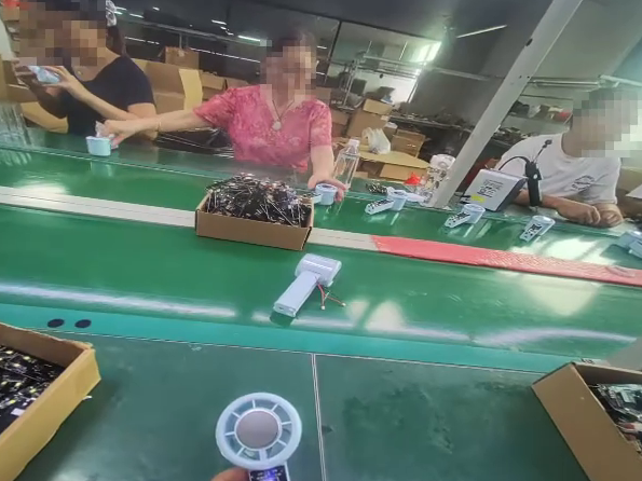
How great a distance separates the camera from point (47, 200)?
616 mm

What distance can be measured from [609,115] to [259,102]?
3.693 feet

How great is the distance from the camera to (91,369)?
0.269 metres

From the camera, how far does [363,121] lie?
4.200 m

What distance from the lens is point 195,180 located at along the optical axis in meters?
1.242

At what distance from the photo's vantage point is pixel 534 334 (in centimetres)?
55.4

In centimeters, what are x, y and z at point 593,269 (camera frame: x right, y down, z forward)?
(66.4, 9.7, 90.2)

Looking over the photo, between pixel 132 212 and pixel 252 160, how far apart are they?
0.645m

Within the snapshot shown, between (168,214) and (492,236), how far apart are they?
1220mm

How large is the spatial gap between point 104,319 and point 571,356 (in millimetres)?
647

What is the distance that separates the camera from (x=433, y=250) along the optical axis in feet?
2.490

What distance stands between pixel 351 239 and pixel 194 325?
42.9 cm

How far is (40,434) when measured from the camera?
22.2 centimetres

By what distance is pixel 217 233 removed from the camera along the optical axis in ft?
1.985

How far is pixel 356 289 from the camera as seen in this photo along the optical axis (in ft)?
1.816

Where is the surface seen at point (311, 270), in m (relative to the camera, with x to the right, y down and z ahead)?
(-0.016, 0.062, 0.515)

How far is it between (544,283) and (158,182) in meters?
1.249

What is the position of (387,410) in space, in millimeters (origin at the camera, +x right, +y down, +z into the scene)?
(68, 233, 344)

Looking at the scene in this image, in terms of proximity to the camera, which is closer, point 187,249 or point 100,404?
point 100,404
